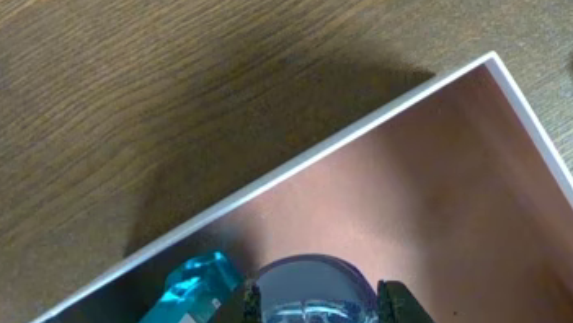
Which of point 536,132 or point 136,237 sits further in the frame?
point 136,237

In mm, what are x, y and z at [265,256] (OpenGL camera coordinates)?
(-10, -49, -281)

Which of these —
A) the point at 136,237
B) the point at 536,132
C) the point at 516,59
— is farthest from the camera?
the point at 136,237

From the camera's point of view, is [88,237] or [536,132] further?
[88,237]

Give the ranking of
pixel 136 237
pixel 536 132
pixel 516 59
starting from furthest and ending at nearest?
pixel 136 237 → pixel 516 59 → pixel 536 132

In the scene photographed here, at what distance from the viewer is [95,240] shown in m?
0.286

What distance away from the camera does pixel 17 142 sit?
0.286 m

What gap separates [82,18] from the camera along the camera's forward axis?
279 mm

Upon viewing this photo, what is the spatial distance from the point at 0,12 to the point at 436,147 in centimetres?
23.8

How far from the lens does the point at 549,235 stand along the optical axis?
26.2cm

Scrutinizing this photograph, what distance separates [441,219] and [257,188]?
4.77 inches

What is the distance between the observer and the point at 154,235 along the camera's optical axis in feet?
0.928

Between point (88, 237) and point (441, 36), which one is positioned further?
point (88, 237)

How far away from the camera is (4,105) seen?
0.937 ft

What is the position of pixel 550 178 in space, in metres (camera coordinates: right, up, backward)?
(0.097, -0.006, -0.187)

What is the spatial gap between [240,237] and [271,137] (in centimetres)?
5.4

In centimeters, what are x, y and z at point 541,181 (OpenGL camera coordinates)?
(10.4, -0.8, -21.1)

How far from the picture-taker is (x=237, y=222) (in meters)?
0.280

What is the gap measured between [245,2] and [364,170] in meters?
0.106

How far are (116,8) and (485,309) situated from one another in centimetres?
24.6

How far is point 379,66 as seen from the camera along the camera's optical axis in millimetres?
267

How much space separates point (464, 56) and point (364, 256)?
11.5cm

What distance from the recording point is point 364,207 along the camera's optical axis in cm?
27.4
